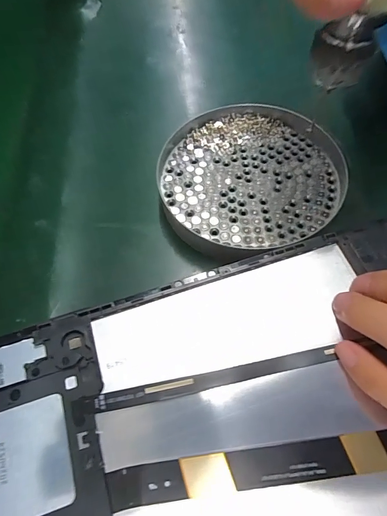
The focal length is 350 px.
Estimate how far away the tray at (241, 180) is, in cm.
22.6
